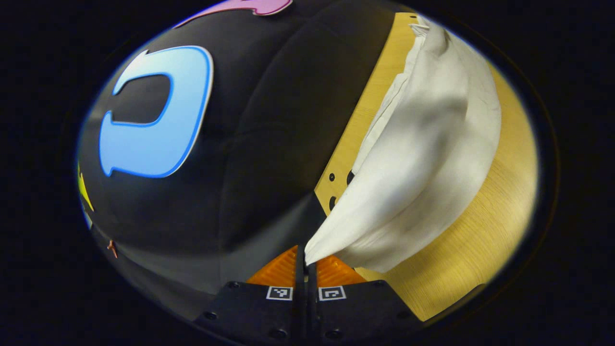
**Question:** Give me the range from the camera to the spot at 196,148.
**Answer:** Roughly 23.5 cm from the viewpoint.

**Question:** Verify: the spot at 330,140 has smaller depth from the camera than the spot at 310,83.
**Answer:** No

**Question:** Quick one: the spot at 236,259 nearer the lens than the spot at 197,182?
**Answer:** No

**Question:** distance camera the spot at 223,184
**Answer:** Its depth is about 31.4 cm.

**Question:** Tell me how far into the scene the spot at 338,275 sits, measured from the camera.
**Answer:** I'd say 8.2 cm.

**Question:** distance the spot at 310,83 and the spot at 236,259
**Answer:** Approximately 61.9 cm.

